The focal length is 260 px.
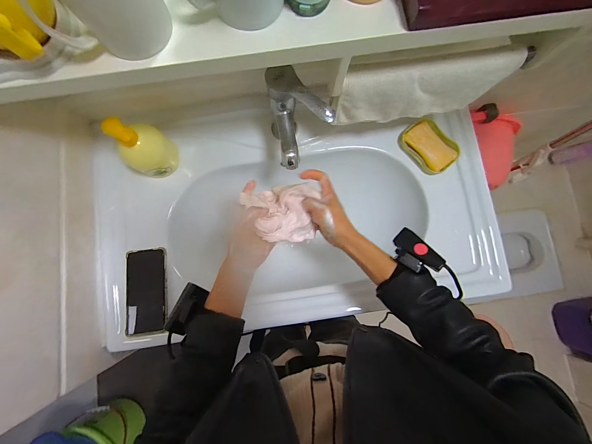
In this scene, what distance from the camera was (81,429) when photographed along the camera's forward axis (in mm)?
960

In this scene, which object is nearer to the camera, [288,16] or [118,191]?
[288,16]

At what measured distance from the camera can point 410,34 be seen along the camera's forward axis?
0.28 meters

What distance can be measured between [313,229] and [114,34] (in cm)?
33.2

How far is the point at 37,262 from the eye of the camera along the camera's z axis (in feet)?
1.28

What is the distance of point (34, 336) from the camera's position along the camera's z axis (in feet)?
1.23

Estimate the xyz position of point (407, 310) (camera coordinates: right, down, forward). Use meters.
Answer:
(0.147, 0.116, 0.341)

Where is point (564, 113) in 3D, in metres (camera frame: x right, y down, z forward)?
(0.867, -0.350, 0.839)

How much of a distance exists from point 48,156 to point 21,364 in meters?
0.32

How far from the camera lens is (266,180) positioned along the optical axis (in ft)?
2.02

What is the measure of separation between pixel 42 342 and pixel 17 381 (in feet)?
0.17

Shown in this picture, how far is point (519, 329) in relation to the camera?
1.35 m

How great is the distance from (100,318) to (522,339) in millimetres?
1803

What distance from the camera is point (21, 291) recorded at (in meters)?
0.36

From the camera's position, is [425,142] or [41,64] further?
[425,142]

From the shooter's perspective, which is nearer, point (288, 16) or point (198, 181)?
point (288, 16)

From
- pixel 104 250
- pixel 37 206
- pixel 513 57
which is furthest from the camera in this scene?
pixel 104 250

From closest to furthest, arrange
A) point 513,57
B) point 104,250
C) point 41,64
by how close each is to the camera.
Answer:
1. point 41,64
2. point 513,57
3. point 104,250

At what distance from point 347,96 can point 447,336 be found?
1.134 ft

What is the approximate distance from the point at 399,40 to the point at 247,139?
14.71 inches

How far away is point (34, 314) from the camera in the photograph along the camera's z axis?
1.244 feet

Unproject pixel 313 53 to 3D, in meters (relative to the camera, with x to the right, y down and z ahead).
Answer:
(0.019, -0.189, 0.292)

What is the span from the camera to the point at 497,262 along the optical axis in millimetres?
517
